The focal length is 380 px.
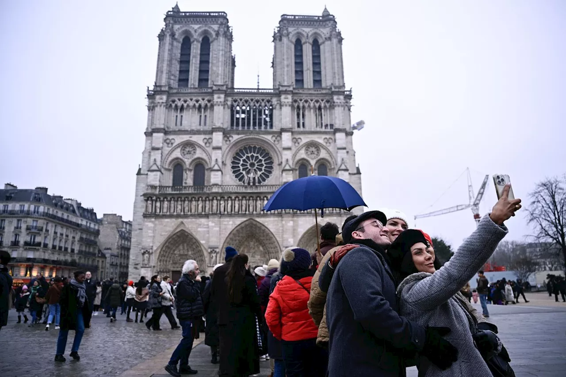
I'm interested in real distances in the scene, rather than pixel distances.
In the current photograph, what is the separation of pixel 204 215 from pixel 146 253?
4621 mm

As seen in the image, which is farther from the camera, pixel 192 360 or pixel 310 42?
pixel 310 42

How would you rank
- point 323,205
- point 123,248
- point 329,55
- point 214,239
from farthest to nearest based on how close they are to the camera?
1. point 123,248
2. point 329,55
3. point 214,239
4. point 323,205

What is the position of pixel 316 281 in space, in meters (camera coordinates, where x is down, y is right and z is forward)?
(0.64, 0.23, 2.61)

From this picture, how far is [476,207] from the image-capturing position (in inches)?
2744

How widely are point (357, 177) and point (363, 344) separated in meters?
27.1

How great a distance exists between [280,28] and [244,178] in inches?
528

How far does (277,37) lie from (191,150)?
12.1 meters

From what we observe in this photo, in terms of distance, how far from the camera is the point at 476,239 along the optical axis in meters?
1.87

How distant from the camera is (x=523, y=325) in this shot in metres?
8.91

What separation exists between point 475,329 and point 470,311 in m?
0.11

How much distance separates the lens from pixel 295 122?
29781 mm

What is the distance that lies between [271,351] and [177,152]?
2583 centimetres

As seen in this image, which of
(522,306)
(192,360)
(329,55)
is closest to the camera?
(192,360)

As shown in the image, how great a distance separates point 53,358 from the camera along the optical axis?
6.21m

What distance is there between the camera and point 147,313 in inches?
703

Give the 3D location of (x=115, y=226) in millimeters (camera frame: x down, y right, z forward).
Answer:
(4638, -20412, 46312)

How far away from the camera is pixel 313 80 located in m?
31.7

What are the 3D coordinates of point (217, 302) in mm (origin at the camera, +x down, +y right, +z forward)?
(1369, -780, 4539)

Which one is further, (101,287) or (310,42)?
(310,42)

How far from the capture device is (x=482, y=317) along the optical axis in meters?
2.25

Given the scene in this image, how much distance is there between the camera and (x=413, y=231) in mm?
2172
